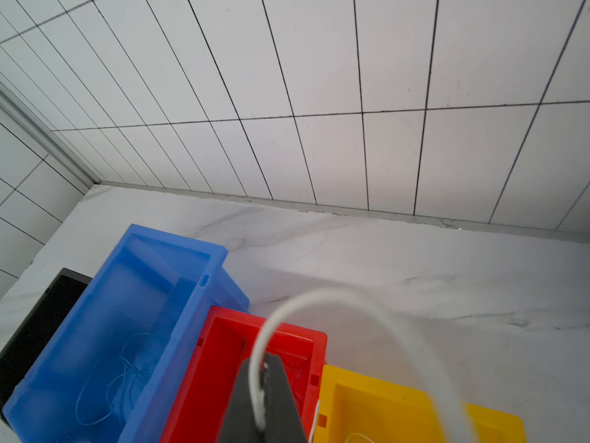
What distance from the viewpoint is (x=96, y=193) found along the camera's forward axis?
615 mm

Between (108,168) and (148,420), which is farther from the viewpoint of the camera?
(108,168)

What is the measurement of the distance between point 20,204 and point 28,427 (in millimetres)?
507

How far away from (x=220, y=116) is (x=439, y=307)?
1.092 ft

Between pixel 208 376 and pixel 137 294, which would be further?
pixel 137 294

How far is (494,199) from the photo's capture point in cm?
32.8

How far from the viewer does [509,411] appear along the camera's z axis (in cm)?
25.2

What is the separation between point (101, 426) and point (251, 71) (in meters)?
0.42

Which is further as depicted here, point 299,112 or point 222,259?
point 299,112

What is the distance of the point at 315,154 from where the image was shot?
0.36 meters

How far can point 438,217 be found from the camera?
1.239ft

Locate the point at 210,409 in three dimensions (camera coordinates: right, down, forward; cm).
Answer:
(-8.5, 17.3, 27.0)

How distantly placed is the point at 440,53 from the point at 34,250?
82.1 cm

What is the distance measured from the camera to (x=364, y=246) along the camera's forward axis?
363mm

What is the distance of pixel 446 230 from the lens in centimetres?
34.8

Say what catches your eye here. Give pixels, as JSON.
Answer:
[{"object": "white cable", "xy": [330, 295]}]

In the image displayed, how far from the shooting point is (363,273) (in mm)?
344

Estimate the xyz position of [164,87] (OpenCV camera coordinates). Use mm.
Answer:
(-179, -171, 356)
